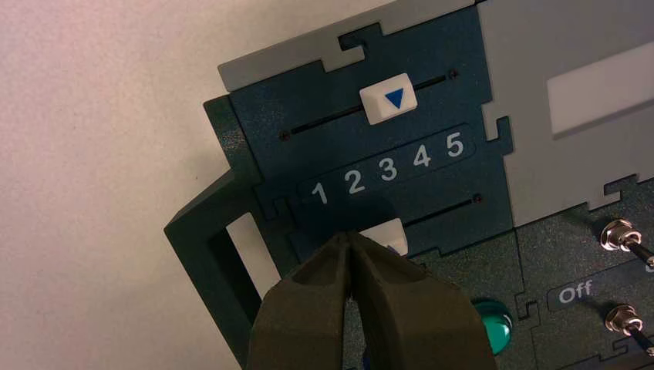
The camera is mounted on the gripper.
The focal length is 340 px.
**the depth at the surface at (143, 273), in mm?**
That's 240 millimetres.

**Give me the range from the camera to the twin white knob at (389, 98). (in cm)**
11.7 centimetres, roughly.

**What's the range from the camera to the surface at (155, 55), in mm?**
That's 200 millimetres.

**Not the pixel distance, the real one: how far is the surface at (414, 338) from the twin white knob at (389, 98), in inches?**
3.1 inches or so.

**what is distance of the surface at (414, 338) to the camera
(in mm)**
About 70 millimetres from the camera.

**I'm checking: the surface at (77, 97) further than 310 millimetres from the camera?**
No.

